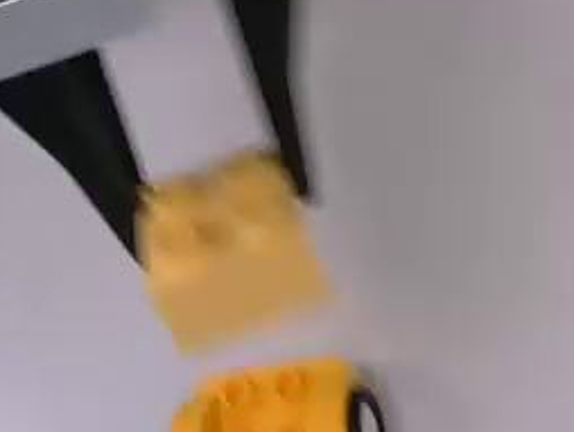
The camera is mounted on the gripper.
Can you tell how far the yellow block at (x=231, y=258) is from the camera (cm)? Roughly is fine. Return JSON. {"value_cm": 17}
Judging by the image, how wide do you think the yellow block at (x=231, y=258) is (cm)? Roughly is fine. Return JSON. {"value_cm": 3}
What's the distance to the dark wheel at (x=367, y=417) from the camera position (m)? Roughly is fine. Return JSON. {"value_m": 0.27}
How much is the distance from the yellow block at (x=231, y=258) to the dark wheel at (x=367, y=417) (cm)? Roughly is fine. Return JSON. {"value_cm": 12}
